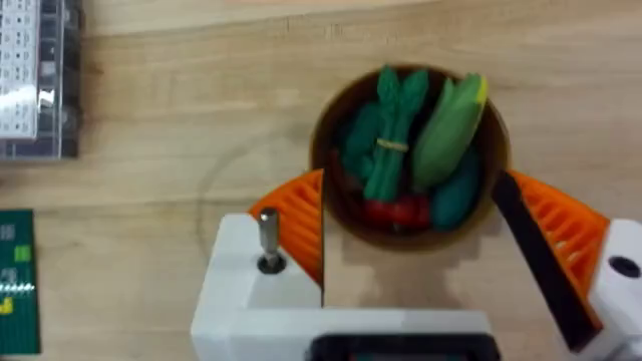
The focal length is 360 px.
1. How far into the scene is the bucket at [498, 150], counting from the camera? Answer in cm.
28.2 cm
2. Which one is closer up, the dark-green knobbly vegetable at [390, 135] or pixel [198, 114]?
The dark-green knobbly vegetable at [390, 135]
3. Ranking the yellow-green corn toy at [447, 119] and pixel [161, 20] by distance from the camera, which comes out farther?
Pixel [161, 20]
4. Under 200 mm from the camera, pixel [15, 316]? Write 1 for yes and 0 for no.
0
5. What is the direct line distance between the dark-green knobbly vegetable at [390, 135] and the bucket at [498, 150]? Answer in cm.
8.2 cm
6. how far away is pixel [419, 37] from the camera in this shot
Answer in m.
0.372 m
